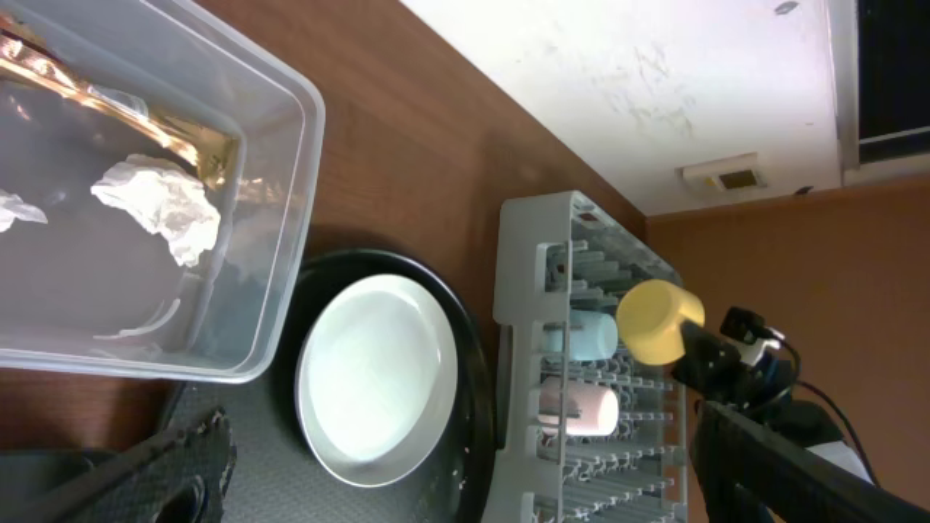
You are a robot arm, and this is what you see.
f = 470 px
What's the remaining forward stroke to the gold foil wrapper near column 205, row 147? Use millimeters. Roughly 245 millimeters.
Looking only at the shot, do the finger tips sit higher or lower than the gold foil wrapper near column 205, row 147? Lower.
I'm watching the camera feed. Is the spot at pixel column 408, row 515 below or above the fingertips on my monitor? Below.
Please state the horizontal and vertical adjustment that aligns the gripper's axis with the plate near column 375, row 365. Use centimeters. Left by 8.5 centimeters and down by 21.0 centimeters.
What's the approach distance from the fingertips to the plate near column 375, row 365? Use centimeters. Roughly 28.6 centimeters.
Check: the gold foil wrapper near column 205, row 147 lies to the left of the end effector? Yep.
